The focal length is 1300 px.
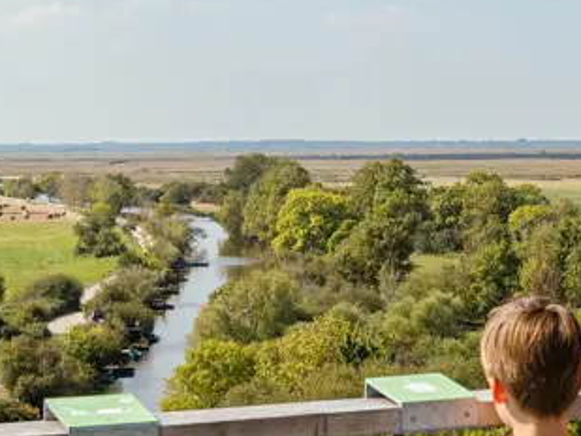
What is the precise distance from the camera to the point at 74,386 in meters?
68.1

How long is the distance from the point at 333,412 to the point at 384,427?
0.12 meters

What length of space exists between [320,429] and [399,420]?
17cm

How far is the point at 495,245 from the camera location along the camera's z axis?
224 feet

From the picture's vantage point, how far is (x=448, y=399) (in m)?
2.61

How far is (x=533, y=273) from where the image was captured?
6022cm

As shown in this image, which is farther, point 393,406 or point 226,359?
point 226,359

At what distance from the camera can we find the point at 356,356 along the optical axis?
57.9 m

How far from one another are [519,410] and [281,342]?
47963 mm

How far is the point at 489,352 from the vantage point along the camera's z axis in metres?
2.36

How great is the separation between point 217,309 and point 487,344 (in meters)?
63.8

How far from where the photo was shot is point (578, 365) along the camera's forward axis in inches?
91.8

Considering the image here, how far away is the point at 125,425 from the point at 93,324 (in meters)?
79.3

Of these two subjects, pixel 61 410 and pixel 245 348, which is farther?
pixel 245 348

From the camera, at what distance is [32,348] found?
7166 centimetres

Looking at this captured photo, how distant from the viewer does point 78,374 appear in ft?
226

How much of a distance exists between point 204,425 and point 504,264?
65506 millimetres

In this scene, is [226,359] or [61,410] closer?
[61,410]

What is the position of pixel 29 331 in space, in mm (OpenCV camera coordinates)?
(-15449, 6735, 80002)

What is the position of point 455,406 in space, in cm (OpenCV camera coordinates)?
(33, 38, 260)

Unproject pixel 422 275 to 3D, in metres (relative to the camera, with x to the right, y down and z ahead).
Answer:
(7.62, 3.30, 74.80)
